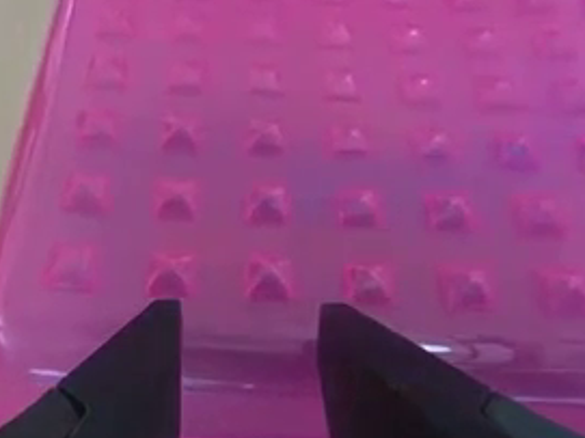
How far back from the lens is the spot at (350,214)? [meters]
0.134 m.
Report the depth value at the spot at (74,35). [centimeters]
15.6 cm.
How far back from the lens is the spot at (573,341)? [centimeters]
12.5 cm.
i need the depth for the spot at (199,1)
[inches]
6.6 in.
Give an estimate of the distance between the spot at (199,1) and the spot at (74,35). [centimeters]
3.2 cm.
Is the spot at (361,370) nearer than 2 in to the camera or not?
No.
